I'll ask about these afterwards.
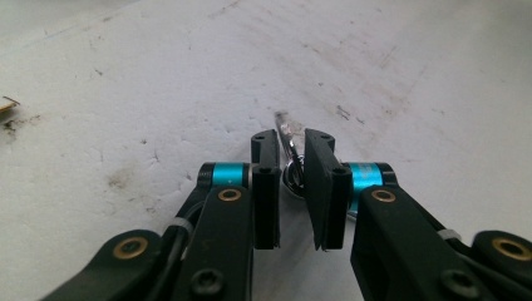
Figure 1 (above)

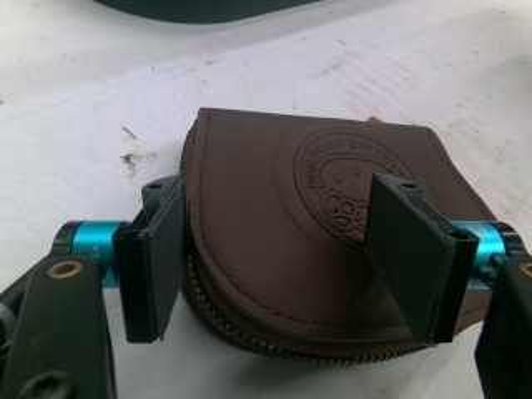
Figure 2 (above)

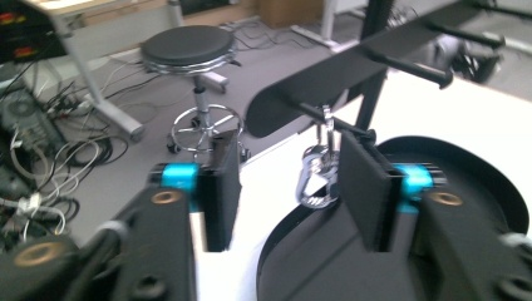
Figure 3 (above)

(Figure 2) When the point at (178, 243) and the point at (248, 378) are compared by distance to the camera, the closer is the point at (178, 243).
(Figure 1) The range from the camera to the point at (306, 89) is 14.6 centimetres.
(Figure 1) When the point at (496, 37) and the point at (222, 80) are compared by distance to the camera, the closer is the point at (222, 80).
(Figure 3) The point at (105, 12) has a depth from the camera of 129.3 centimetres.
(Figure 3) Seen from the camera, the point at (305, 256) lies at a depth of 25.7 centimetres.
